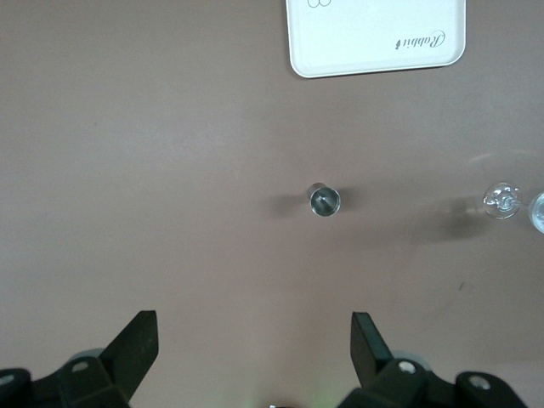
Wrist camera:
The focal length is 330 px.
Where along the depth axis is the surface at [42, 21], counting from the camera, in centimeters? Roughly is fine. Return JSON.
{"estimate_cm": 60}
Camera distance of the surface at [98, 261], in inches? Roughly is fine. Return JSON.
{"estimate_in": 26}
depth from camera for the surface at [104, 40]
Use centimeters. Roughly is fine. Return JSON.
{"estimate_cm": 60}
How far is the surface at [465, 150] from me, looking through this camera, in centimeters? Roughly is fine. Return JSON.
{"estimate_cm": 61}
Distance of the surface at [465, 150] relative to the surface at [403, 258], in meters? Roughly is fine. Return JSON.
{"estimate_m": 0.24}
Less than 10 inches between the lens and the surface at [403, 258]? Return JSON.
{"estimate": false}
